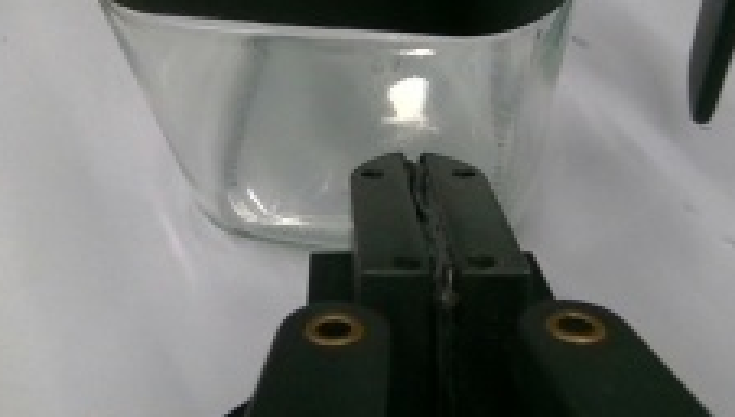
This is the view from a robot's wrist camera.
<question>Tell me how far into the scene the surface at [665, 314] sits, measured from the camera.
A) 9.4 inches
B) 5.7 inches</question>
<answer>B)</answer>
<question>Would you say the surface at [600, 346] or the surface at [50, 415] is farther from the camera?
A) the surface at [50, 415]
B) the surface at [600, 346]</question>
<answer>A)</answer>
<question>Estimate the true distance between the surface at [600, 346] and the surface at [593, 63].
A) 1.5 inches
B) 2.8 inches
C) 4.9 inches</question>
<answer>C)</answer>
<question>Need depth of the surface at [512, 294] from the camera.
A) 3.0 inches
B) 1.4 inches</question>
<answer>A)</answer>
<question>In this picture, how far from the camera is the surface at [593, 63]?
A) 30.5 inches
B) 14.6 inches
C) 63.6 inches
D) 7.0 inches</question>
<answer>D)</answer>
